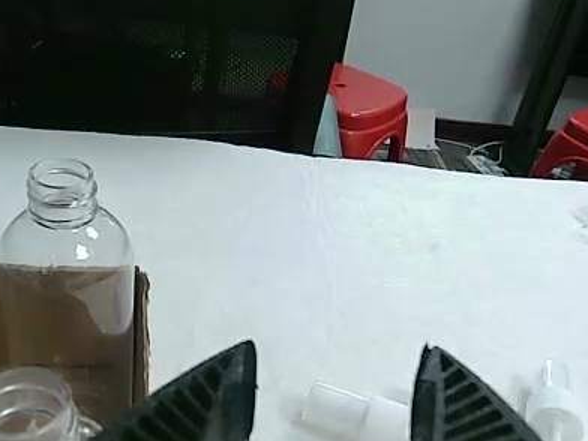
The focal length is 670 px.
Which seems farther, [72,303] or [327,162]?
[327,162]

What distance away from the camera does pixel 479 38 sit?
210.7cm

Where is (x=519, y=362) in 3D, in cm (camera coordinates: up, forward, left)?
(-7.9, 37.1, -12.6)

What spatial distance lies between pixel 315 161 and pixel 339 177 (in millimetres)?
28

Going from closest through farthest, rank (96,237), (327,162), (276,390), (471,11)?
(96,237), (276,390), (327,162), (471,11)

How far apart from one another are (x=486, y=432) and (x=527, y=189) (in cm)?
48.0

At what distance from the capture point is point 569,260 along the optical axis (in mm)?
473

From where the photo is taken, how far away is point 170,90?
678mm

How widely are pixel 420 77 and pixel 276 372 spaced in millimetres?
1973

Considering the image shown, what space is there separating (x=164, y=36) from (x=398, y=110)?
3.421 feet

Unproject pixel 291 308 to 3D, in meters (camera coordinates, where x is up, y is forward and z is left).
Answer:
(-0.049, 0.375, 0.001)

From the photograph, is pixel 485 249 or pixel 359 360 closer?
pixel 359 360

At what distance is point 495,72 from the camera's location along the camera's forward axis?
216.6 cm

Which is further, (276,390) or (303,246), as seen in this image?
(303,246)

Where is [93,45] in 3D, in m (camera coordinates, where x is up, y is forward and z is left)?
(0.161, 0.641, 0.185)

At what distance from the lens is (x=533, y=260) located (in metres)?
0.465

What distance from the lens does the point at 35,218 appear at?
9.16 inches

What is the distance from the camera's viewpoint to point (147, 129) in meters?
0.701

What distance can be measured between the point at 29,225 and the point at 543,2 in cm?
210.2

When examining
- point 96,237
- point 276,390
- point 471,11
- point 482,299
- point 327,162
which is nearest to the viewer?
point 96,237

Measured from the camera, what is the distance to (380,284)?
40.9 cm

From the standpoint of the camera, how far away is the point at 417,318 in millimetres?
388

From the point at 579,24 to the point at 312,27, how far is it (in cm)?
151.8
